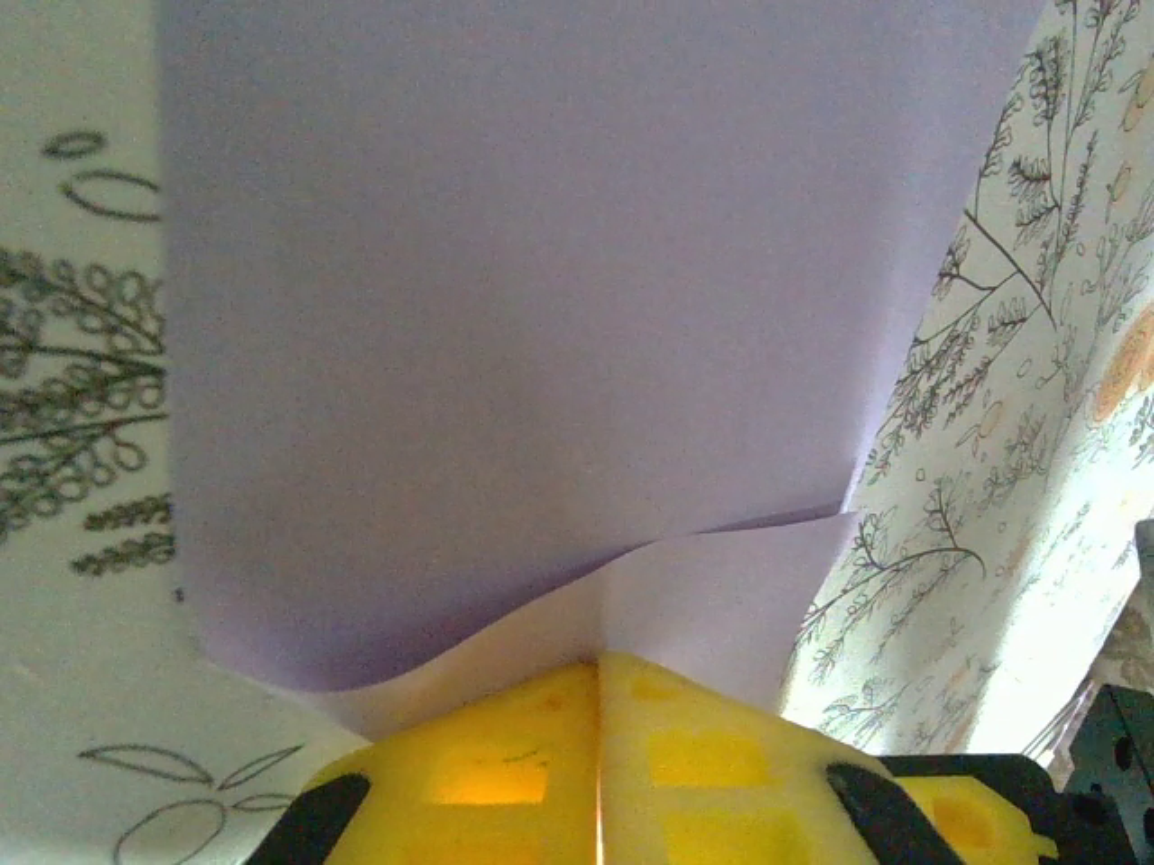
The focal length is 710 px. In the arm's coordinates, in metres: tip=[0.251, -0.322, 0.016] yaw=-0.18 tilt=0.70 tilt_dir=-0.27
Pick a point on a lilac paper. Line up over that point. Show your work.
Lilac paper: at (550, 283)
Going straight down, the gripper lands at: (589, 684)
Error right in the picture: about -0.003 m
Error up in the picture: about 0.056 m
Picture right, in the arm's axes = (cos(yaw), sin(yaw)) = (cos(-0.18), sin(-0.18)) = (0.984, -0.179)
Picture up, in the arm's axes = (-sin(yaw), cos(yaw)) = (0.179, 0.984)
Move = error right * picture right + error up * picture up = -0.003 * (0.984, -0.179) + 0.056 * (0.179, 0.984) = (0.007, 0.056) m
Goal = tip + move = (0.251, -0.322) + (0.007, 0.056) = (0.258, -0.266) m
Length of the move = sqrt(0.007^2 + 0.056^2) = 0.056 m
Lined up to begin with (within 0.02 m)? 0.056 >= 0.02, so no
